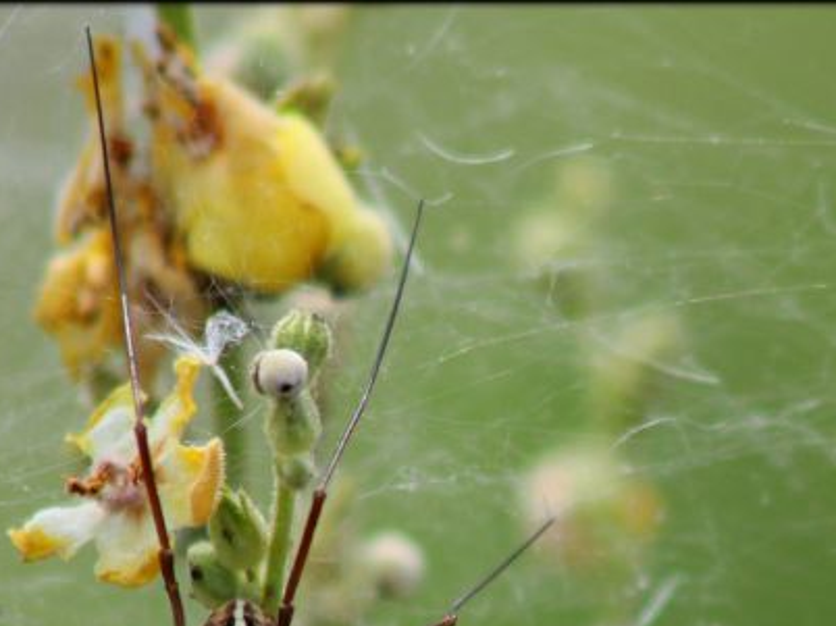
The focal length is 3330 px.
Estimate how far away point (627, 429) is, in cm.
16.5
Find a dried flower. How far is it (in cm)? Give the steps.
Position in the image: (125, 485)
Opposite edges: (38, 560), (200, 362)
Apparent size = √((200 − 38)² + (560 − 362)²) = 256 px
True size ≈ 1.1 cm
Distance from the camera = focal length × true size / apparent size = 3330 × 1.1 / 256 = 14.3 cm
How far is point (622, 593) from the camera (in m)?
0.176
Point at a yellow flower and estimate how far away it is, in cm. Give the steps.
Position in the image: (256, 186)
Opposite edges: (154, 86), (360, 288)
Apparent size = √((360 − 154)² + (288 − 86)²) = 289 px
True size ≈ 1.3 cm
Distance from the camera = focal length × true size / apparent size = 3330 × 1.3 / 289 = 15.0 cm
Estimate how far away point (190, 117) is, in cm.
14.4
